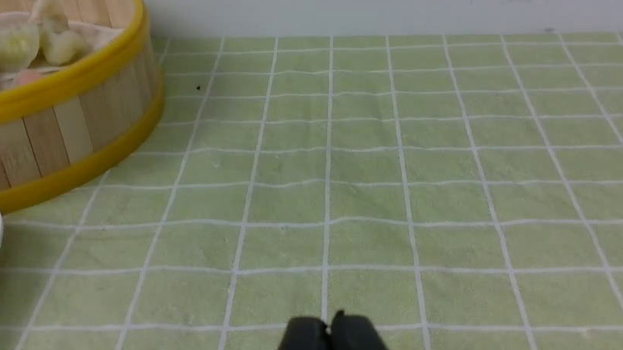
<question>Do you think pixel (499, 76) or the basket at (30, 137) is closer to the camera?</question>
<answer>the basket at (30, 137)</answer>
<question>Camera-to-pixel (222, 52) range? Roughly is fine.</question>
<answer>0.60 m</answer>
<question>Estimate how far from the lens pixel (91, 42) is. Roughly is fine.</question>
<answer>0.53 m</answer>
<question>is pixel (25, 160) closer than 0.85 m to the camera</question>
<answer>yes</answer>
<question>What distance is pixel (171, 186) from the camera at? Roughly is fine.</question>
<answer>0.43 m</answer>
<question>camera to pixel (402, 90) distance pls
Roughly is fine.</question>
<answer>0.53 m</answer>
